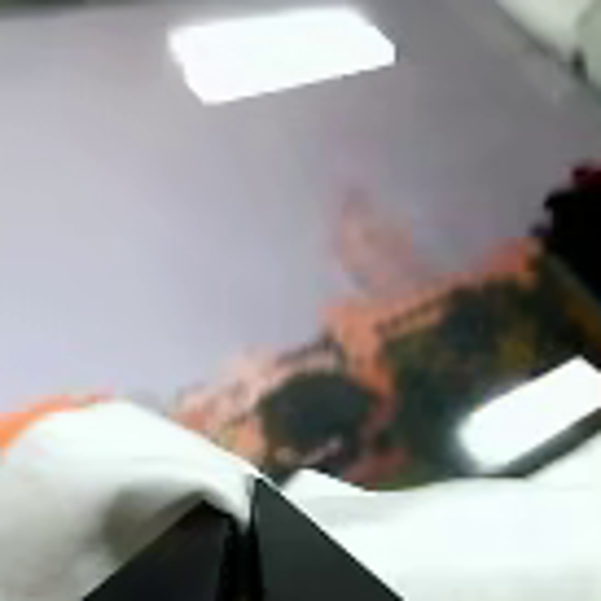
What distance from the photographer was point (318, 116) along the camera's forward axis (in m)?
0.99

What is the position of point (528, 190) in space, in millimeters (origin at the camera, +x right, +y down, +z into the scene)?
(220, -106, 1040)

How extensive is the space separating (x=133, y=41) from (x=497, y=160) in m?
0.37

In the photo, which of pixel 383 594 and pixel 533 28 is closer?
pixel 383 594

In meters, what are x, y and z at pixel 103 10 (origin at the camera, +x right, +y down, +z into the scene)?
(-0.179, -0.263, 0.963)

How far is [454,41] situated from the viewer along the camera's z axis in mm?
1158

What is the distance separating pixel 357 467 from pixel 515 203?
0.38m

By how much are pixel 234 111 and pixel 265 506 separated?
2.670 ft

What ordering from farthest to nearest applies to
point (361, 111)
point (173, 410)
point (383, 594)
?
point (361, 111), point (173, 410), point (383, 594)

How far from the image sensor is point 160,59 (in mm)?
952

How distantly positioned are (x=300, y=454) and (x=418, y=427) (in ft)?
0.35

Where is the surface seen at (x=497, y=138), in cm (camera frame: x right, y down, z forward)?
(19.6, -16.2, 107.5)

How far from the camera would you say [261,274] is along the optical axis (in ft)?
2.75

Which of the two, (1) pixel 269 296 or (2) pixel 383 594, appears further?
(1) pixel 269 296

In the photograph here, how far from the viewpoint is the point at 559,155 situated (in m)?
1.10

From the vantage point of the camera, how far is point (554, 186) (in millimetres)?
1062

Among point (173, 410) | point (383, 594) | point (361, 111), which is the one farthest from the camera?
point (361, 111)

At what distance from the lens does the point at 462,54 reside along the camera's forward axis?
1.15 m

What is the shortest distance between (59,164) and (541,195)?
475 mm

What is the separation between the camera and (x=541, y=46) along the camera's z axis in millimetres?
1225

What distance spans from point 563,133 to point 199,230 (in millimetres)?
470

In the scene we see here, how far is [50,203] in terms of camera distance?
31.48 inches

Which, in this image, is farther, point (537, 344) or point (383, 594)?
point (537, 344)
